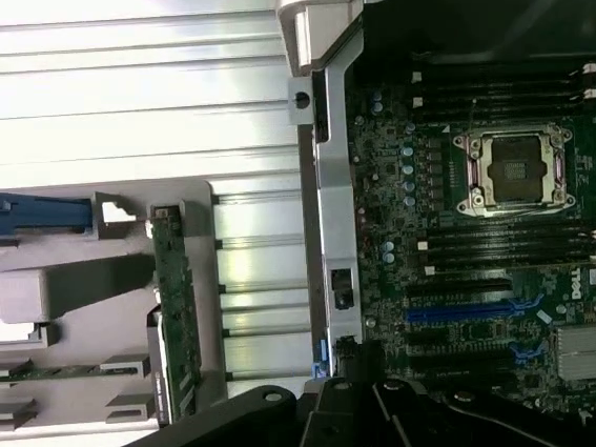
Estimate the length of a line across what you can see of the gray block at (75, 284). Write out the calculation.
True span ≈ 2.8 cm
Edges: (73, 262), (79, 308)
Span in the image = √((79 − 73)² + (308 − 262)²) = 46 px
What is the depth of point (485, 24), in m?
0.284
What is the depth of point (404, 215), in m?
0.349
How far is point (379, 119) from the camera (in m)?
0.346
